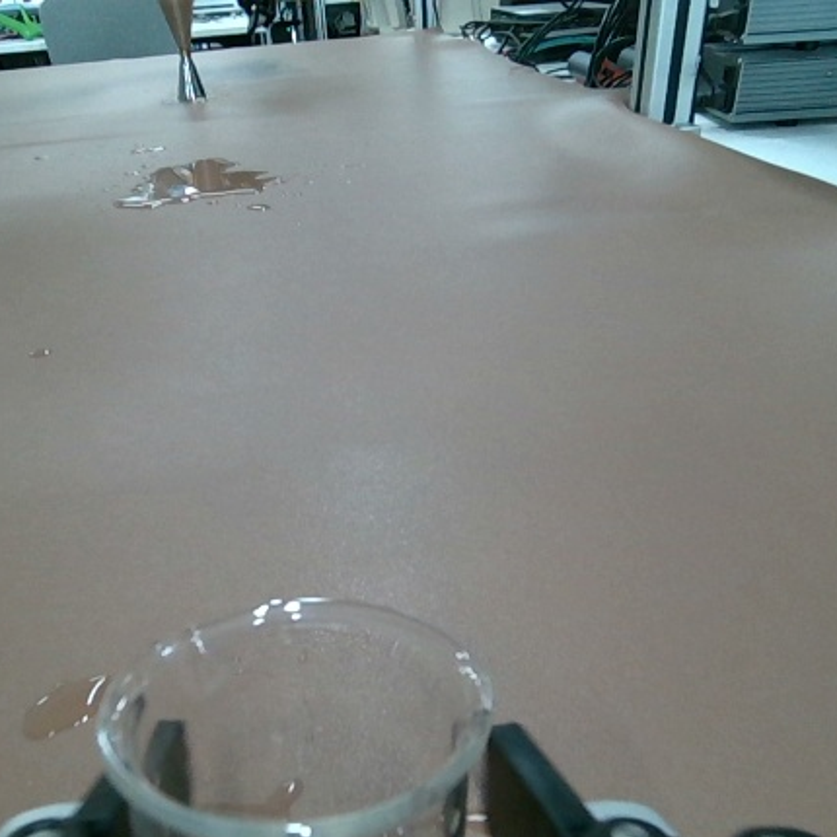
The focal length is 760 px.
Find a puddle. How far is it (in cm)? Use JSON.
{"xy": [199, 183], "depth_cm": 60.2}
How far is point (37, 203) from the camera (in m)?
0.58
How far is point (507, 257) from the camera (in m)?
0.41
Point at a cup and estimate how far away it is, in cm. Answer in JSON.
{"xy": [291, 750], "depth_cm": 15.3}
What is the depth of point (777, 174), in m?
0.51
